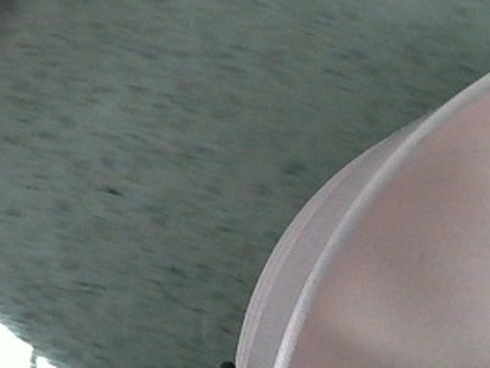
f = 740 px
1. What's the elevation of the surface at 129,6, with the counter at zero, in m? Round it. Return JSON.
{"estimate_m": 0.00}
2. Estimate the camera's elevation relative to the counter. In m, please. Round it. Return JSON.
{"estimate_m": 0.20}
